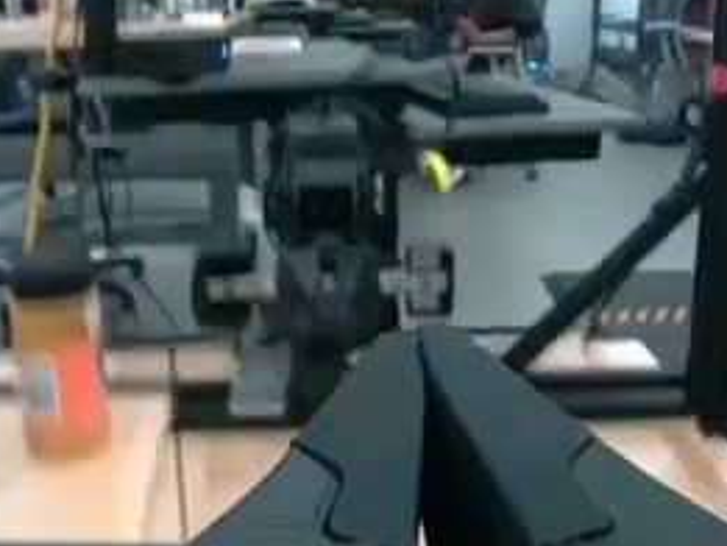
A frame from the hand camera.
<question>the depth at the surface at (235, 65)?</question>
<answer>Approximately 1.39 m.</answer>
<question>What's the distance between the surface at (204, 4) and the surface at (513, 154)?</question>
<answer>About 0.52 m.</answer>
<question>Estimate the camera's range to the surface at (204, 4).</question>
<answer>Somewhere near 1.31 m.</answer>
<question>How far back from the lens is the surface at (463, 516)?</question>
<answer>Around 0.08 m.</answer>
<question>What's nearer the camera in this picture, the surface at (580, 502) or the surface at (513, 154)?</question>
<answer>The surface at (580, 502) sits closer.</answer>
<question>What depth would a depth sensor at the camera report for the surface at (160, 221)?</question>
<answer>Its depth is about 2.64 m.</answer>
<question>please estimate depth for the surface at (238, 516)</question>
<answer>Roughly 0.06 m.</answer>
